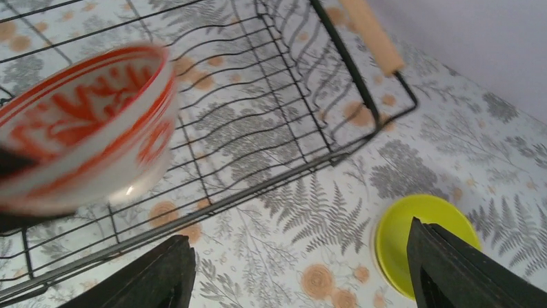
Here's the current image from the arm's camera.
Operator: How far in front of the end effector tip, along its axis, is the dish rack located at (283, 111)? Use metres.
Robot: 0.346 metres.
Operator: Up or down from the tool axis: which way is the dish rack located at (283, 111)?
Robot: Down.
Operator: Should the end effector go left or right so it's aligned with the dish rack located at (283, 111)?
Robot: Left.
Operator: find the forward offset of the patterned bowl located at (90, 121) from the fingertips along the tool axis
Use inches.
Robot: 4.4 inches.
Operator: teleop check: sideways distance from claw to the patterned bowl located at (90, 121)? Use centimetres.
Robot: 14.3 centimetres left.
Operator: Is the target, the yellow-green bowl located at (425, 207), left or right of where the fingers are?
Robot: Right.
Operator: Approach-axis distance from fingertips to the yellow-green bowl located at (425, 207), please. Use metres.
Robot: 0.211 metres.
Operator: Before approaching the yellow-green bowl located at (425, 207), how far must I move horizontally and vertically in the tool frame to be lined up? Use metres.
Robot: 0.145 metres right, 0.141 metres down.
